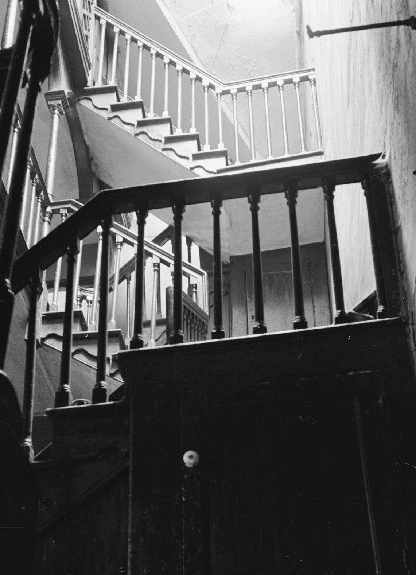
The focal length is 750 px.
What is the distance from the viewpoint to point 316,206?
6.71 meters

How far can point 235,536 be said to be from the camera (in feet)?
7.22

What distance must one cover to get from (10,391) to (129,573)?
2.18 feet

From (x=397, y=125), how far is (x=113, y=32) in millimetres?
5985

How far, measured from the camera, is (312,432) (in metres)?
2.32

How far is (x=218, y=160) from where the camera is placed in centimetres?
709

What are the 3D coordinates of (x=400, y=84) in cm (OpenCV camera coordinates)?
(63, -67, 251)

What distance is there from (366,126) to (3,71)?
1.72 meters

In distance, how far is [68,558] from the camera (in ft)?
7.53

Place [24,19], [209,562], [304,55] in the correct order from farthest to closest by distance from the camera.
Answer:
[304,55]
[24,19]
[209,562]

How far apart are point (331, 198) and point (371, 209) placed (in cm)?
17

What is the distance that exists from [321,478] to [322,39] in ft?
15.5

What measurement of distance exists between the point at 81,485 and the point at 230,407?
56cm

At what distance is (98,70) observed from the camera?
25.2 feet

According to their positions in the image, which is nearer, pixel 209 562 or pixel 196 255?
pixel 209 562

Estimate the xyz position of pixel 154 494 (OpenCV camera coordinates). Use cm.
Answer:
(-17, 66, 232)

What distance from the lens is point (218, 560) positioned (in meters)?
2.17

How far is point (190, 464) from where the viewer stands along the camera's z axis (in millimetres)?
2336

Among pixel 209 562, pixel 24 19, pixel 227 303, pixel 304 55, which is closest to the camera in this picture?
pixel 209 562

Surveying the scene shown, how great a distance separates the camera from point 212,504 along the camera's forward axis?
2.26m

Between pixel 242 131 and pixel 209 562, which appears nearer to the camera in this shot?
pixel 209 562

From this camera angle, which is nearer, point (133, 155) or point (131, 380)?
point (131, 380)

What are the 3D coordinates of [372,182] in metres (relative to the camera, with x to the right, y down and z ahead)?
(0.62, -0.39, 2.83)
